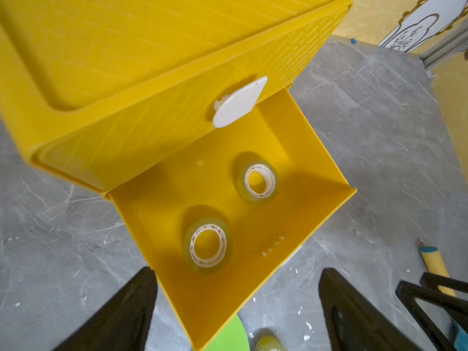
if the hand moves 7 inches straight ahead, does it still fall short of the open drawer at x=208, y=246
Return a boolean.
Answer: False
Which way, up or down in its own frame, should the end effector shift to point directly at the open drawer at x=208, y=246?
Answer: Down
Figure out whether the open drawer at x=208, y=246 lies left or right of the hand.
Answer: Left
